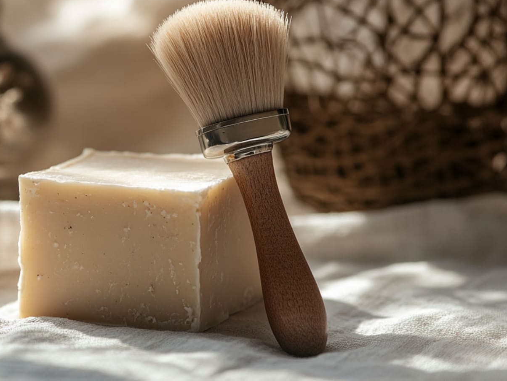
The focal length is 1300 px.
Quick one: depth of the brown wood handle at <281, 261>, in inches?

19.3 inches.

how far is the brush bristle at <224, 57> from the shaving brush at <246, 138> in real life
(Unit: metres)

0.033 metres.

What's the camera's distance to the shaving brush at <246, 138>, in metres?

0.492 metres.

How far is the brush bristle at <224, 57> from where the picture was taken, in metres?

0.498 metres.

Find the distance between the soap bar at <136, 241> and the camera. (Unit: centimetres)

51.5 centimetres.

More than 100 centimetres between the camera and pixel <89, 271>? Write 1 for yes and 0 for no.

0

